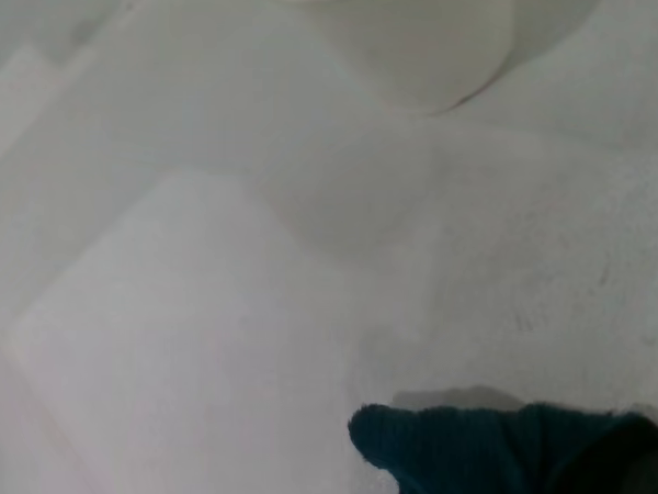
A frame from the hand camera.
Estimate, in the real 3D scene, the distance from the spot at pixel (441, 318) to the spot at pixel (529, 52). Around 9.3 cm
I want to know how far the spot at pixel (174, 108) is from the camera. Around 28.1 cm
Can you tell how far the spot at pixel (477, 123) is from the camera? Around 22.3 cm
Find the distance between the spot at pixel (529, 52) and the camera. Around 22.1 cm
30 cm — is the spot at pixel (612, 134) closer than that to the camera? Yes
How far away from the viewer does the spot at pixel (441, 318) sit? Around 21.4 cm
